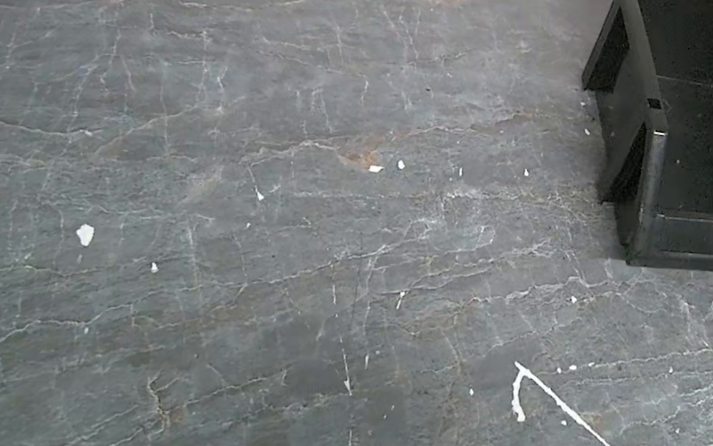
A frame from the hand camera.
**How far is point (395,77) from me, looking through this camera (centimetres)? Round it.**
38

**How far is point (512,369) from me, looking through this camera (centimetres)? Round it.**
28

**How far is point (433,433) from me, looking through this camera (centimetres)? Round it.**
27

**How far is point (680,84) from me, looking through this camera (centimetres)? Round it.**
39

